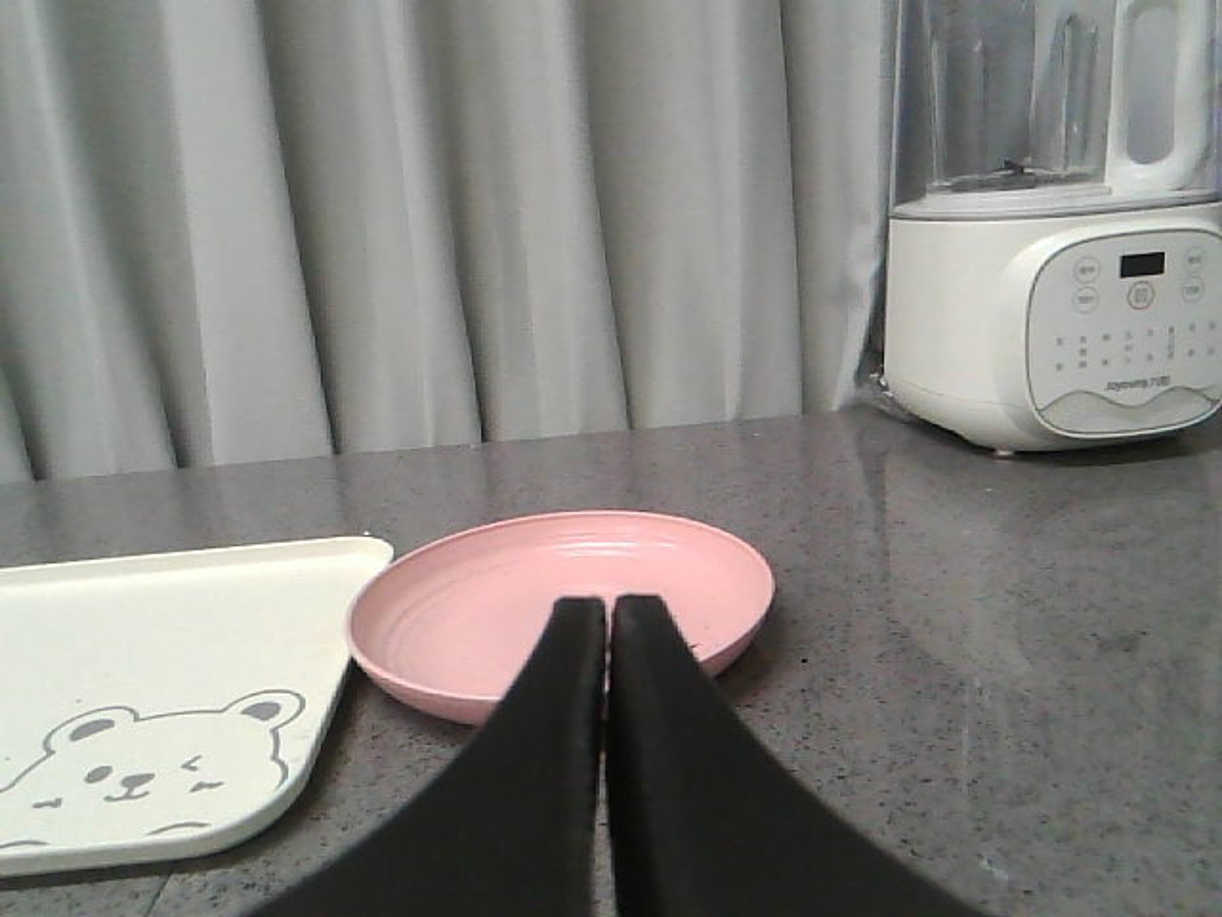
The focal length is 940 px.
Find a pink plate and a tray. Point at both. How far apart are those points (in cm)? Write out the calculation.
Pink plate: at (447, 625), depth ≈ 45.8 cm
Tray: at (180, 677), depth ≈ 43.6 cm
Offset in the image plane ≈ 11.9 cm
Depth offset = 45.8 − 43.6 = 2.2 cm
Straight-line distance = √(offset in the image plane² + depth offset²) = √(11.9² + 2.2²) = 12.1 cm
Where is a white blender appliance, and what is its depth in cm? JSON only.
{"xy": [1054, 247], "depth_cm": 59.7}
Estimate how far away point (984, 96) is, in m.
0.700
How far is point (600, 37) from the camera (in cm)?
75.7
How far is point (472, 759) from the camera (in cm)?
7.9
